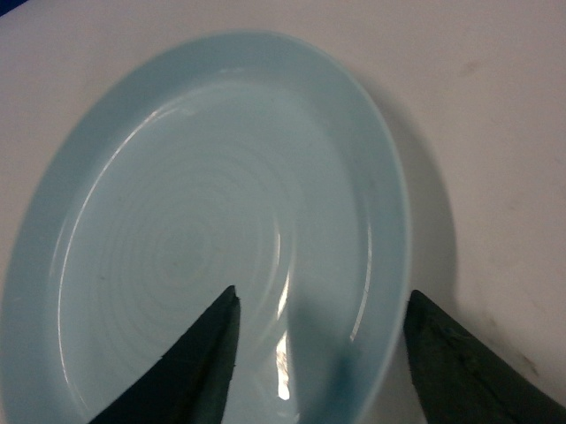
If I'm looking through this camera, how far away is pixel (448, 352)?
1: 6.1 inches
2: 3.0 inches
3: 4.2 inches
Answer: 2
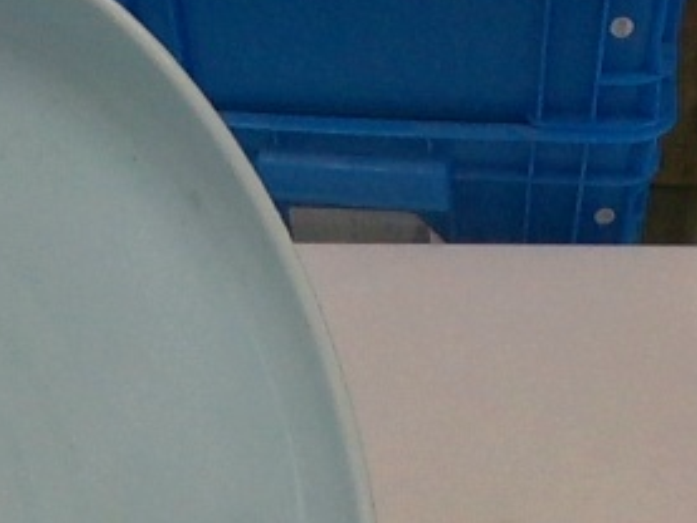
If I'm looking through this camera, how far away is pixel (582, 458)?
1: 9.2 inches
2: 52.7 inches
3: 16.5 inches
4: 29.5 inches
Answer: 3
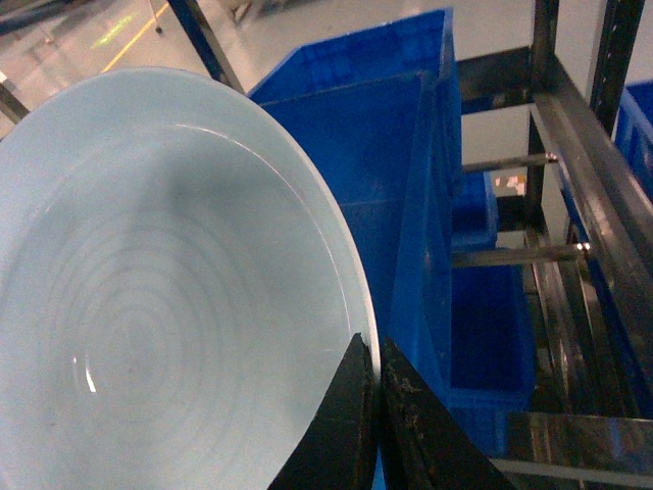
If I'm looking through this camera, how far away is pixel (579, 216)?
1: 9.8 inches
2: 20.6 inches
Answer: 2
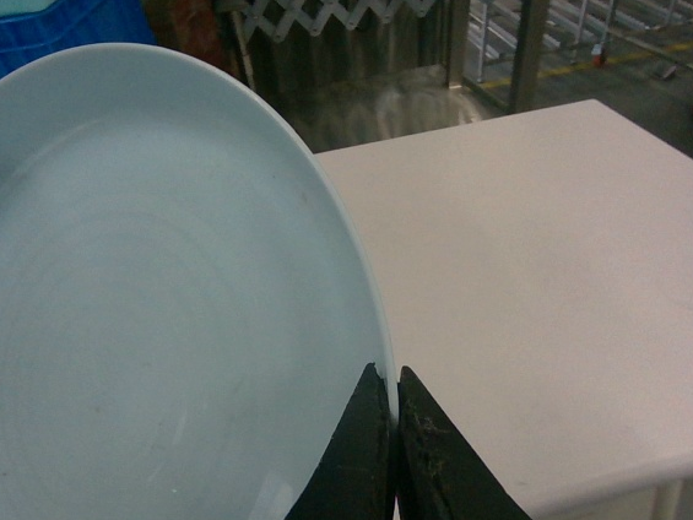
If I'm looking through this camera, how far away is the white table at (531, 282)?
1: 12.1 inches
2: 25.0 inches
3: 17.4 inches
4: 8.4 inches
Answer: 3
